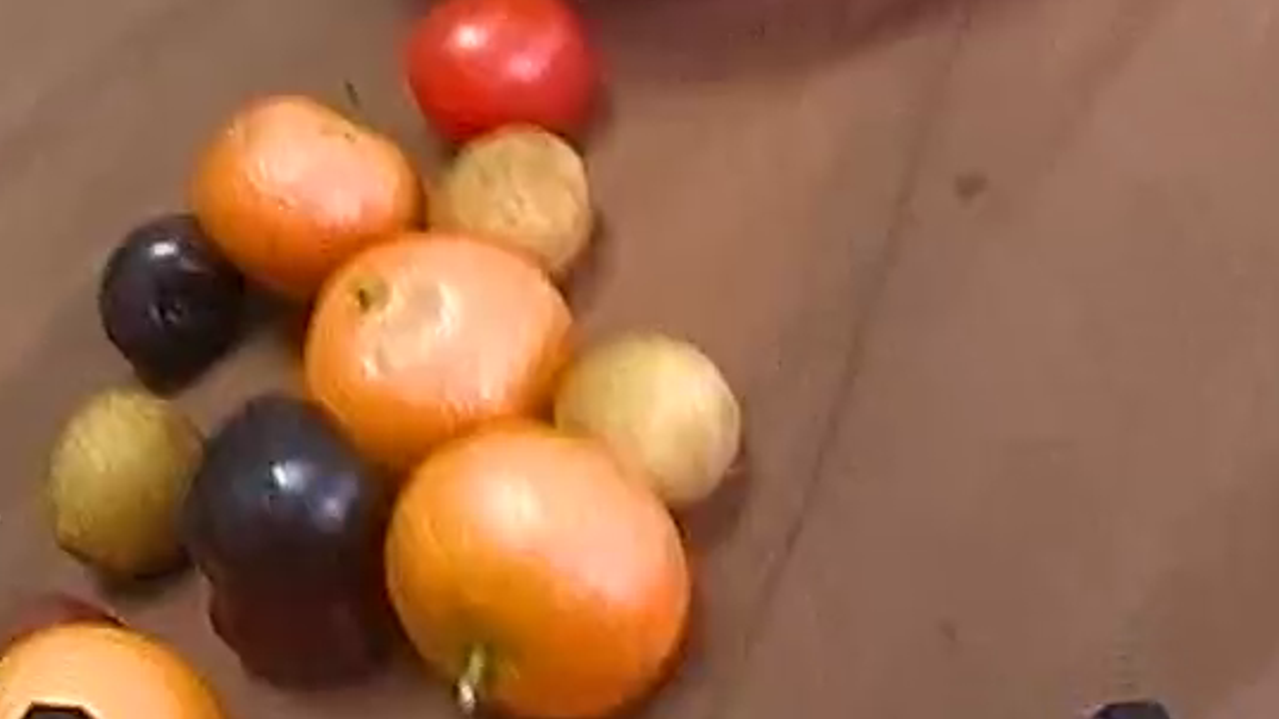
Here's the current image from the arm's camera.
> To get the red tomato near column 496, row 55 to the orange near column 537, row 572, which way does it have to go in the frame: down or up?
down
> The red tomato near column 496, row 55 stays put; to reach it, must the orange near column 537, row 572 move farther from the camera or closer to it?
farther
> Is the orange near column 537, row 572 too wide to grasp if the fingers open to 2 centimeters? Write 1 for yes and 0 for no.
1
